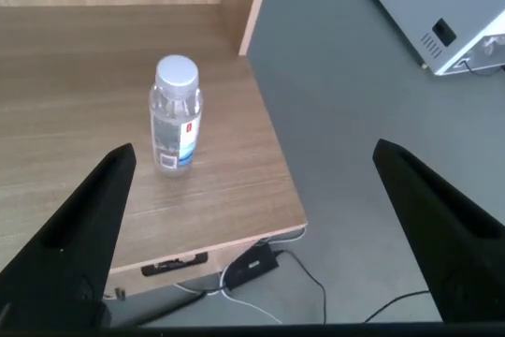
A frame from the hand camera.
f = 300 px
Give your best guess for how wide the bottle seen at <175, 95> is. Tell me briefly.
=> The width of the bottle seen at <175, 95> is 5.3cm.
